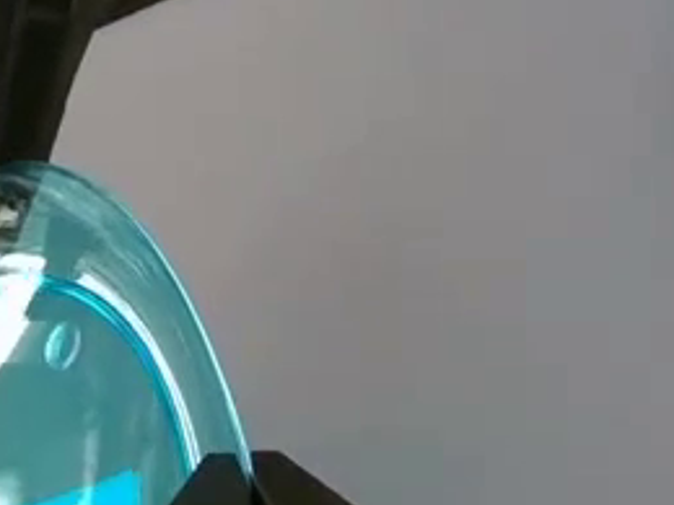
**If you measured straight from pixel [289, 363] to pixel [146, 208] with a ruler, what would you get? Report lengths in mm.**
About 138 millimetres.

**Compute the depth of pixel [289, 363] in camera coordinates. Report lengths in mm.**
About 269 millimetres.

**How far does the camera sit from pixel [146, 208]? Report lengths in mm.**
About 374 millimetres.

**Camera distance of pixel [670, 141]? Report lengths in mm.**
About 276 millimetres.

